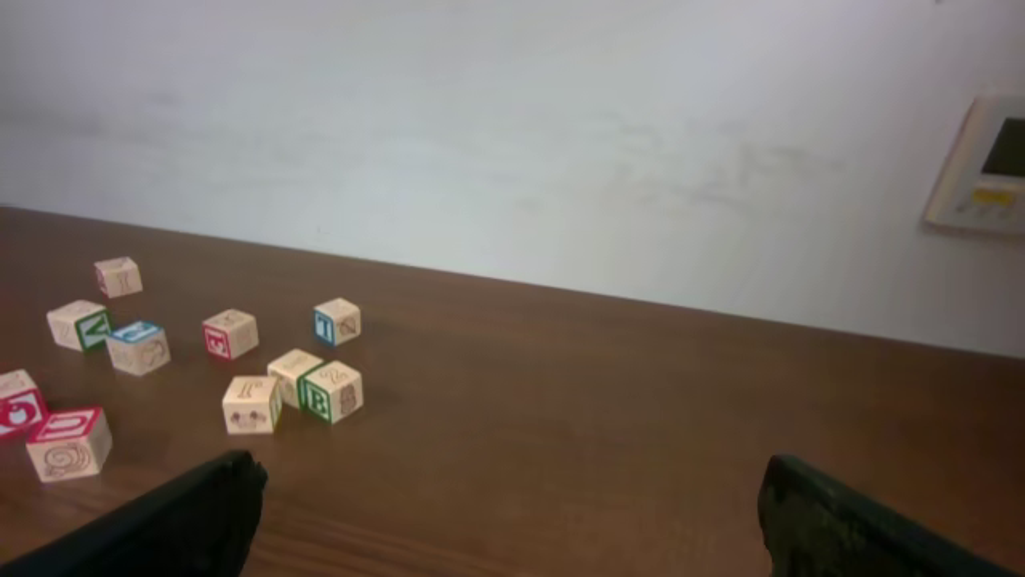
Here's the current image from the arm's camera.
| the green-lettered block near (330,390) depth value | 38 cm |
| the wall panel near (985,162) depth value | 50 cm |
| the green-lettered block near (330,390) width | 5 cm |
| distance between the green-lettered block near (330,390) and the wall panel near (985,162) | 64 cm |
